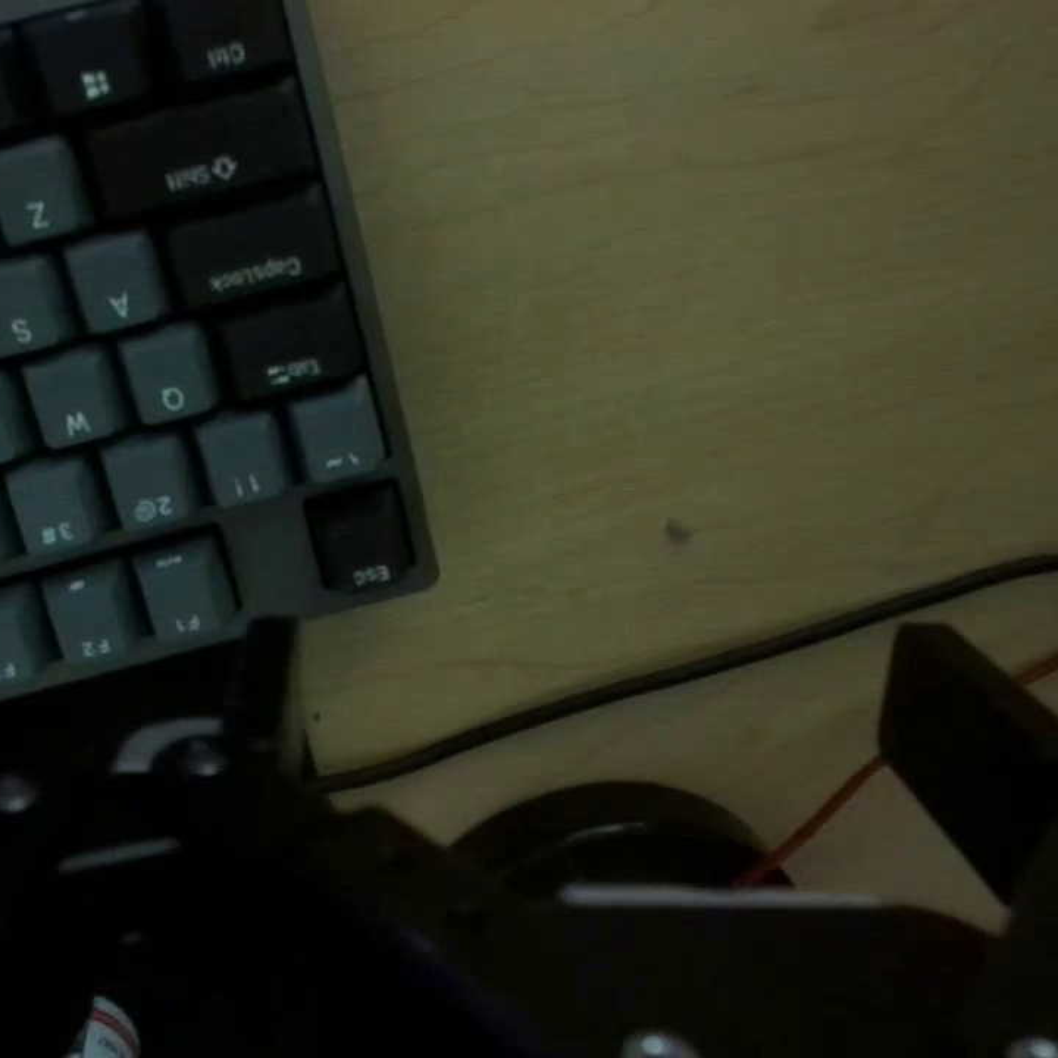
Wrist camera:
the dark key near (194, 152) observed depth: 20.1 cm
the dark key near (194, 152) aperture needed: 1.6 cm
